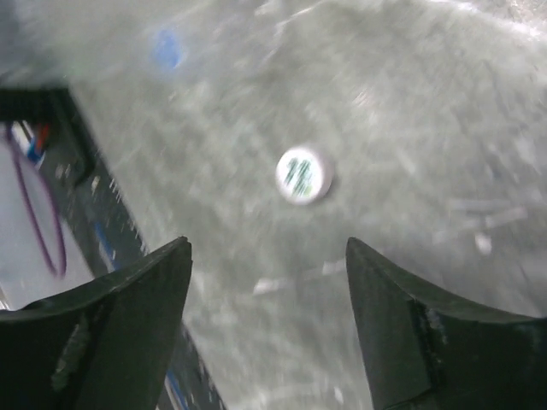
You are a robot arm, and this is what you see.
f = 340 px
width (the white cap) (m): 0.032
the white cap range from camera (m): 0.183
